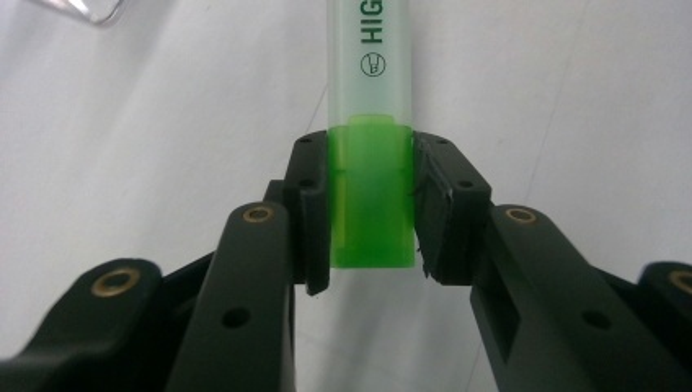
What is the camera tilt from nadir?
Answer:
~11°
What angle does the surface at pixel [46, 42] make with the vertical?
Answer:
~90°
